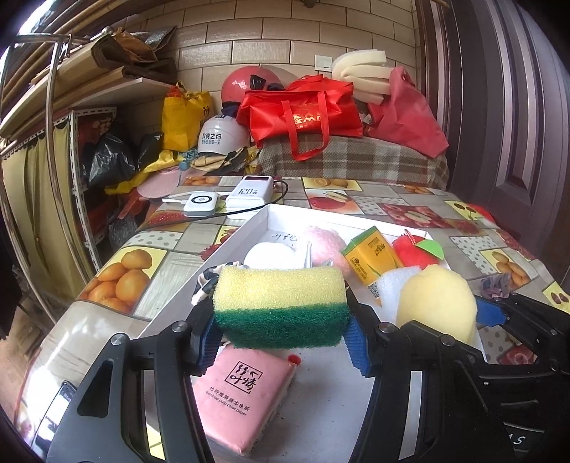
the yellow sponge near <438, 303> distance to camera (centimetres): 10.3
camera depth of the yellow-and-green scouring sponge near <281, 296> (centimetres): 8.8
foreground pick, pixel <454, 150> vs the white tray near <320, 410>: white tray near <320, 410>
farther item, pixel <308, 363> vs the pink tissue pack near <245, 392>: pixel <308, 363>
